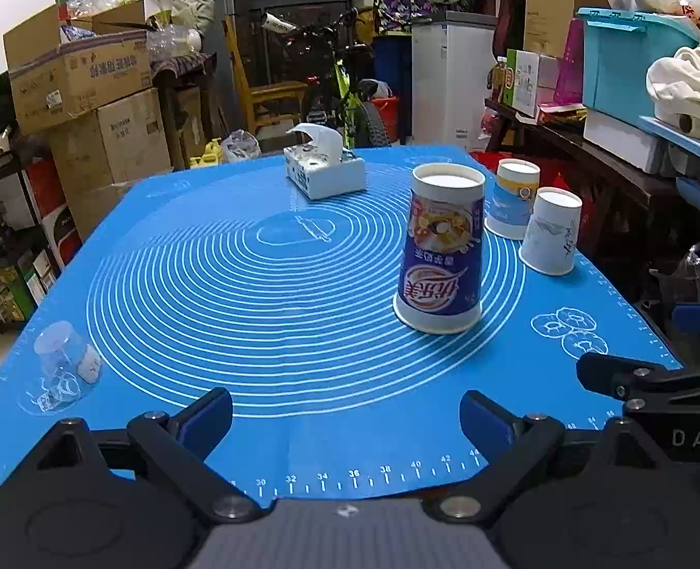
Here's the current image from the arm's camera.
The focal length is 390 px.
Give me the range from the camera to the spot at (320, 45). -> I'd estimate 58 inches.
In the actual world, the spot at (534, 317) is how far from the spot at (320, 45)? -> Close to 64 inches.
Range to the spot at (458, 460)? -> Close to 9 inches.
